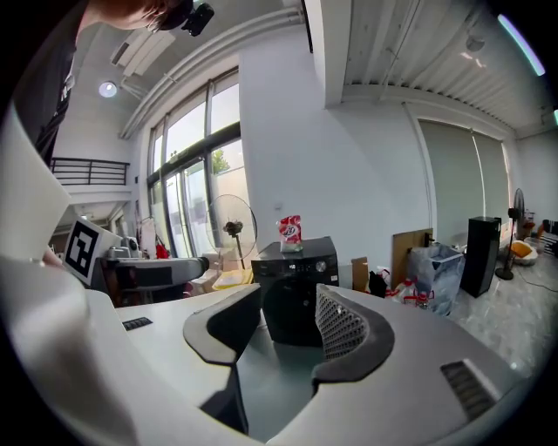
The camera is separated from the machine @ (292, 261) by 0.82 meters.
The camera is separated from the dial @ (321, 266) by 0.77 meters.
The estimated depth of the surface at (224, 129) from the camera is 1.98 meters.
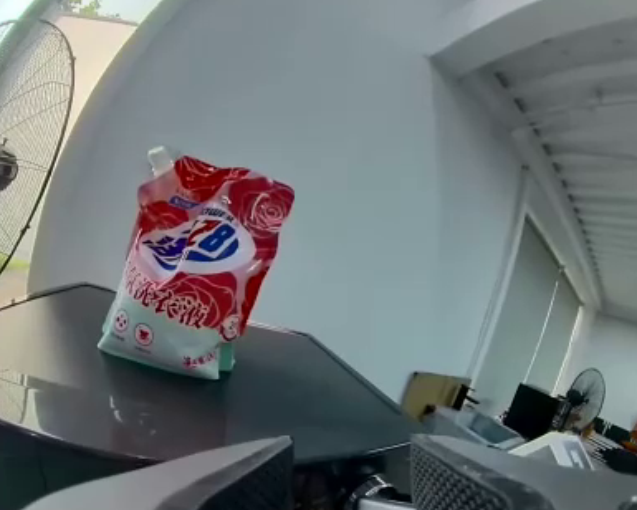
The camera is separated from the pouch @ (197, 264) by 0.27 meters.
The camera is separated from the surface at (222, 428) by 0.18 meters.
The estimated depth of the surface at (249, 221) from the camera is 0.33 meters.
